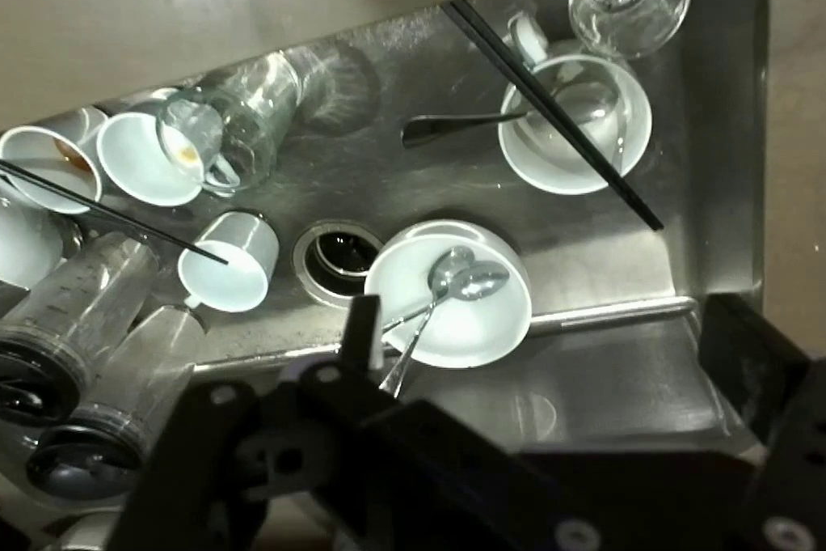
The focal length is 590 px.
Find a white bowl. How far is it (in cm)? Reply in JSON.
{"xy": [491, 337], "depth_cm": 59.1}
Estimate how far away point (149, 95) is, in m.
0.483
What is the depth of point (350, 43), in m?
0.492
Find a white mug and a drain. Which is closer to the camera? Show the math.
White mug: at (249, 239), depth: about 56.6 cm
Drain: at (350, 253), depth: about 64.2 cm
Compare the depths: 56.6 < 64.2
Closer to the camera: white mug
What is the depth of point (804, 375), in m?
0.123
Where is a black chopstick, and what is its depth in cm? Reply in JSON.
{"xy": [124, 218], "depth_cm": 53.3}
